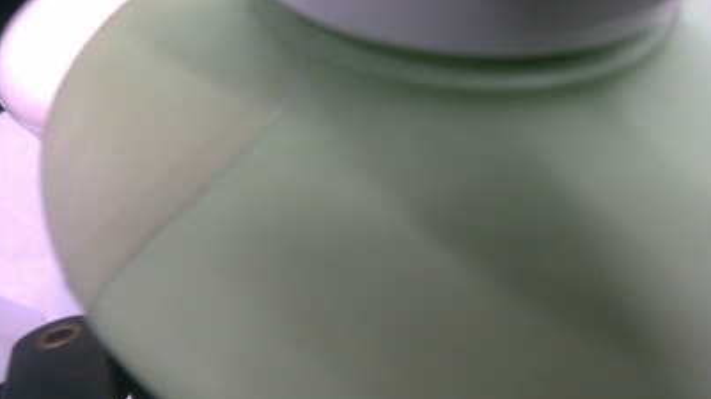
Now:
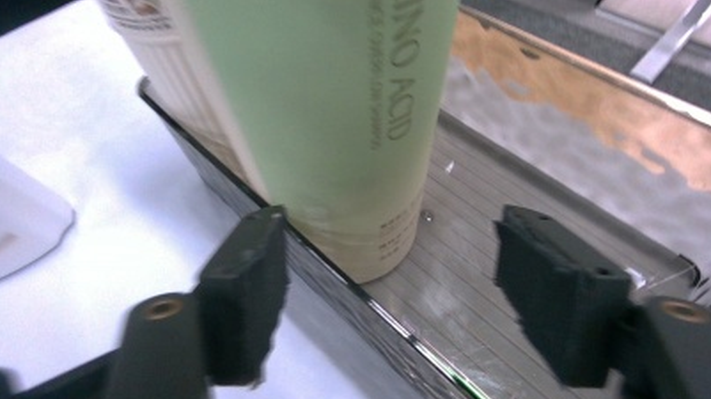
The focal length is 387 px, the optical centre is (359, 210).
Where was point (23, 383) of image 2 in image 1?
out of view
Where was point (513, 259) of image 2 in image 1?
on the gripper
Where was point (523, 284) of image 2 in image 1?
on the gripper
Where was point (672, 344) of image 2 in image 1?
on the gripper
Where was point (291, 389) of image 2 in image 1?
out of view
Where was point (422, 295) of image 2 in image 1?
out of view
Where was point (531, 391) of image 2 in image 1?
out of view
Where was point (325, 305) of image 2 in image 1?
out of view
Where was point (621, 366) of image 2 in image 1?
on the gripper
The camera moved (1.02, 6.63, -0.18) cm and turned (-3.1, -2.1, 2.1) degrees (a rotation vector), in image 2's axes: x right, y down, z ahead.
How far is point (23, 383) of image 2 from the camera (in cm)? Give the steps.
Match in image 1: out of view, so can't triangulate
Estimated depth ≈ 19.1 cm
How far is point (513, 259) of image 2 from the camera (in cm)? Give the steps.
Match in image 1: it moves with the camera, so can't triangulate
Estimated depth ≈ 9.2 cm
